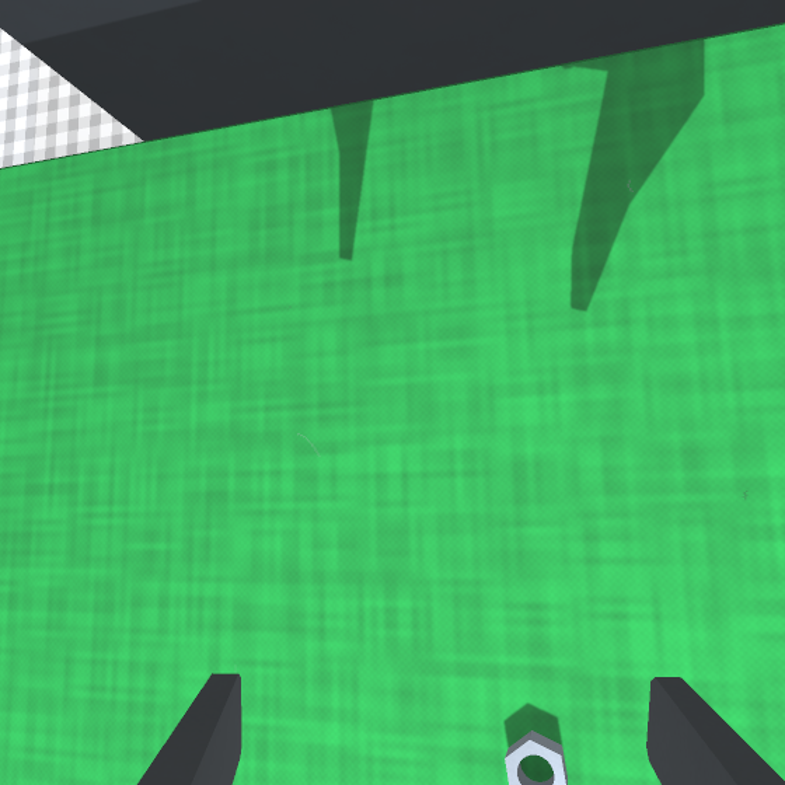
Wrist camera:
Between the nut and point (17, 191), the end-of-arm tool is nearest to the nut.
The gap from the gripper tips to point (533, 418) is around 4.8 in.
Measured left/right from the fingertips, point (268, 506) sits 2.0 in left.
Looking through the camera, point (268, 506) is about 9.3 in away.
